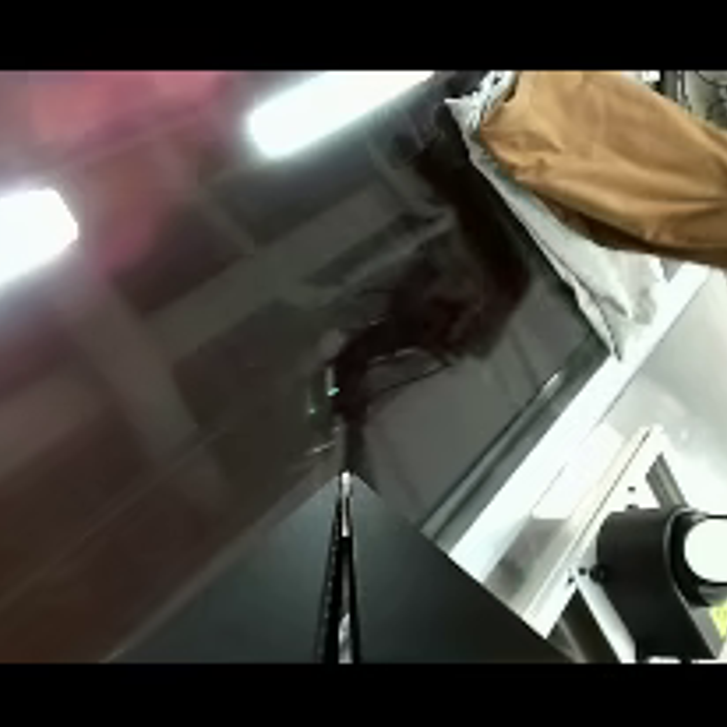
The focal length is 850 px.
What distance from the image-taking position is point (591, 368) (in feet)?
2.99

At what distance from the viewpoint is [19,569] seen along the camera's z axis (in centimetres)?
46.1

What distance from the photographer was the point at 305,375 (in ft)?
2.07

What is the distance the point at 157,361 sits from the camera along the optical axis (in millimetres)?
547

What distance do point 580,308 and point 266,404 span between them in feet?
1.44

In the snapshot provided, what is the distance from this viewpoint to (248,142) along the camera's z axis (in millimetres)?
640

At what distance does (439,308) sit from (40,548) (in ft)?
1.33

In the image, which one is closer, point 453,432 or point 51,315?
point 51,315

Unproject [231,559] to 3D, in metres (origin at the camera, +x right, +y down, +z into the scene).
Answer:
(-0.087, 0.129, 0.555)

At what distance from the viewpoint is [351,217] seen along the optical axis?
2.297ft

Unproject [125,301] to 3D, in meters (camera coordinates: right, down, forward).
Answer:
(-0.153, -0.040, 0.540)

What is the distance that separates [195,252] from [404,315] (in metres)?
0.20

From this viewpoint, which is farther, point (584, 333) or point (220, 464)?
point (584, 333)

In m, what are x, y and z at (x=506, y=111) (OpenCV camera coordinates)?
(0.135, -0.238, 0.808)

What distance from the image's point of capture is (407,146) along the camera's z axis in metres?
0.77

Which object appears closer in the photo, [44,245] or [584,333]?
[44,245]

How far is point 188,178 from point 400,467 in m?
0.28

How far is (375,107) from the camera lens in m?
0.75

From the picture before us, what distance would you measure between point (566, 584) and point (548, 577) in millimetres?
18

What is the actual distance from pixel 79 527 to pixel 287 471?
0.522 ft

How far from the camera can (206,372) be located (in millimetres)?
571
